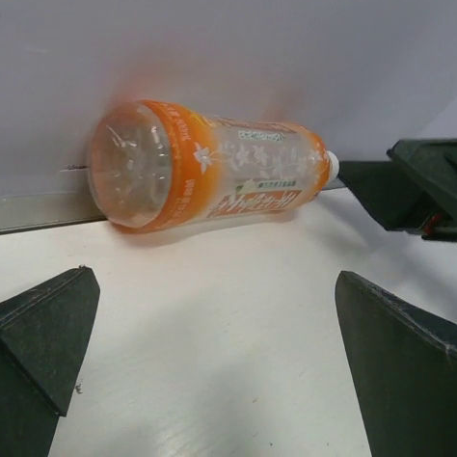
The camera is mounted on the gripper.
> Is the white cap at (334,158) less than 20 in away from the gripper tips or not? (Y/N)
Y
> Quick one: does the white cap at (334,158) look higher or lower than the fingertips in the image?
higher
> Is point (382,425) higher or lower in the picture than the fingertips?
lower
